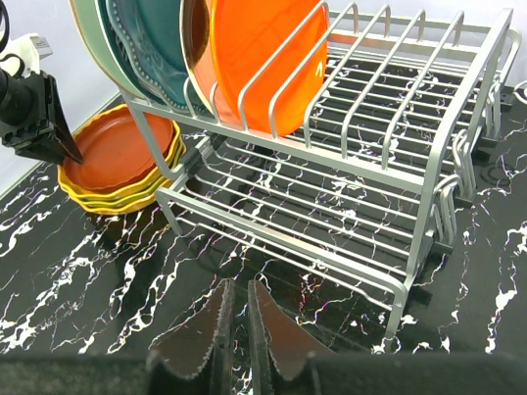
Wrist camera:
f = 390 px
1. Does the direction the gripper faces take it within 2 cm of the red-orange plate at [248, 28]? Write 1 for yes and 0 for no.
1
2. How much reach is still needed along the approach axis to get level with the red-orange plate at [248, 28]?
9.1 in
